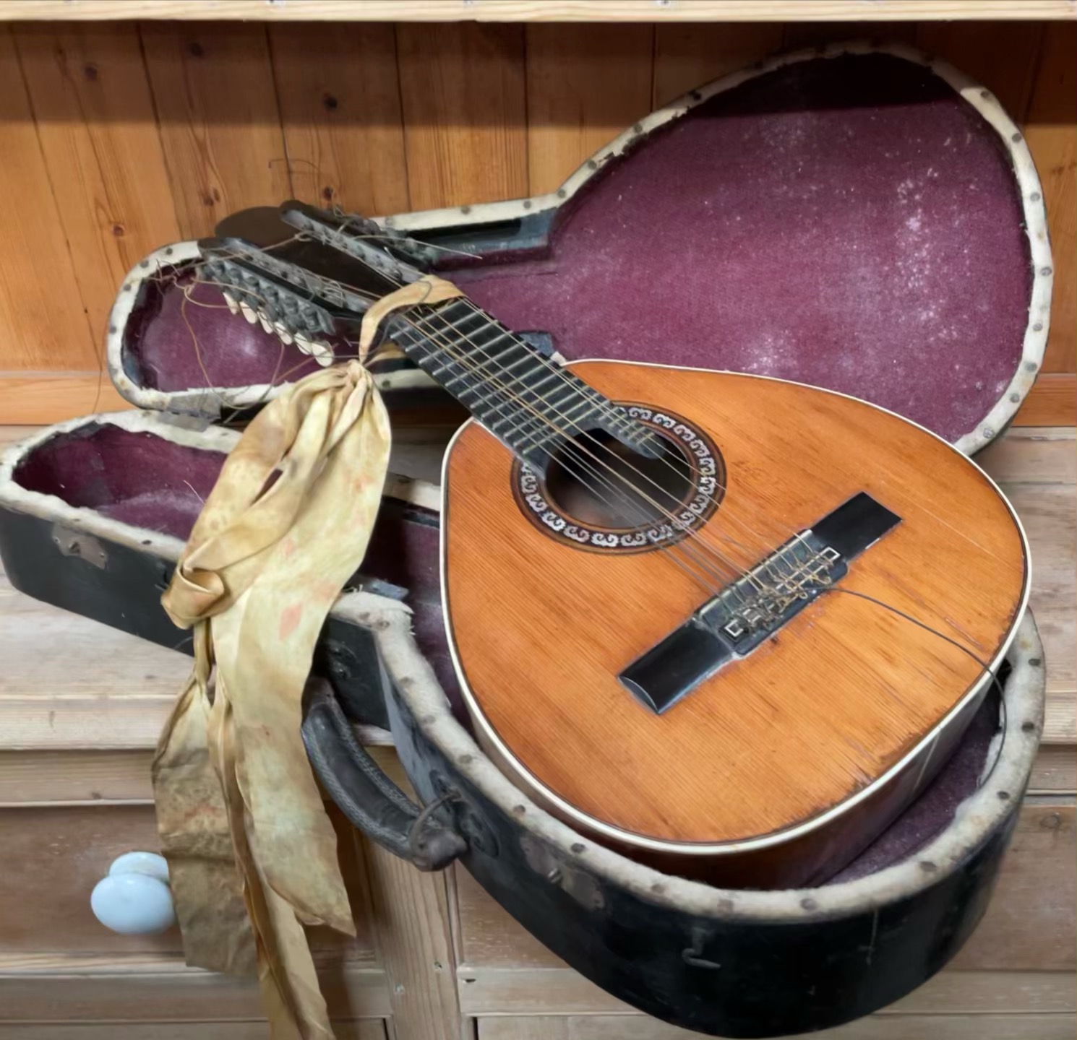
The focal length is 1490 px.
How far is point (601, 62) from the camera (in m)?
1.203
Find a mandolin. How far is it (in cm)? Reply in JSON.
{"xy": [688, 585], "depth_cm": 92.4}
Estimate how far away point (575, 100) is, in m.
1.226
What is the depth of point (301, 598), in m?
0.965
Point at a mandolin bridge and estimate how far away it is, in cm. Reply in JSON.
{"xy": [756, 604], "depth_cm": 90.0}
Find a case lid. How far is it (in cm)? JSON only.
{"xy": [723, 250], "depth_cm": 119.0}
